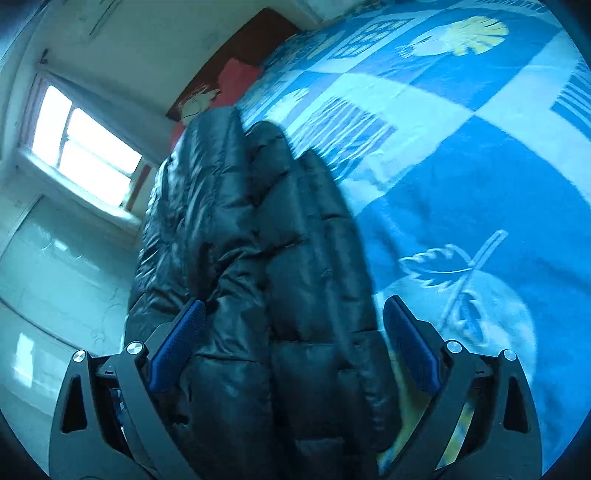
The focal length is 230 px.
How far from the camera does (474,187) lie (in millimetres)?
89

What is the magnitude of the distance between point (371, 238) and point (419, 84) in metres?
0.153

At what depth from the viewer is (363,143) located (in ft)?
0.544

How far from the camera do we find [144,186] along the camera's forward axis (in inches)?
70.30

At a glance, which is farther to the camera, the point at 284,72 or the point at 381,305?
the point at 284,72

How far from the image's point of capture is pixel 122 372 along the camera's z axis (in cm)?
4.6

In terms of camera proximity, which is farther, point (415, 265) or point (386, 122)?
point (386, 122)

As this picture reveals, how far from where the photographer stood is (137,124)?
1.306 metres

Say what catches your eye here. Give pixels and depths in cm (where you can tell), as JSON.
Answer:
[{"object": "bright window", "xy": [85, 147]}, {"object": "red pillow", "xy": [236, 79], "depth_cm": 109.8}]

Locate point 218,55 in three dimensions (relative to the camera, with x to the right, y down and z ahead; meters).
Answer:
(-0.564, -1.333, 1.172)

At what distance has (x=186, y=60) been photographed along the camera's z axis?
3.820 feet

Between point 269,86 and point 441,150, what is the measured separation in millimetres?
703

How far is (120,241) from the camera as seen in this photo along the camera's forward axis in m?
2.036

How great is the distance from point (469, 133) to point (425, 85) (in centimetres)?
7.9

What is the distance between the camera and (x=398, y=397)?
7.5 centimetres

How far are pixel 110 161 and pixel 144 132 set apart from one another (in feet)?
2.360

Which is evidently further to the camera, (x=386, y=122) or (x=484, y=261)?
(x=386, y=122)

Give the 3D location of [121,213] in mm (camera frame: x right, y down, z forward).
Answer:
(-1775, -271, 1806)
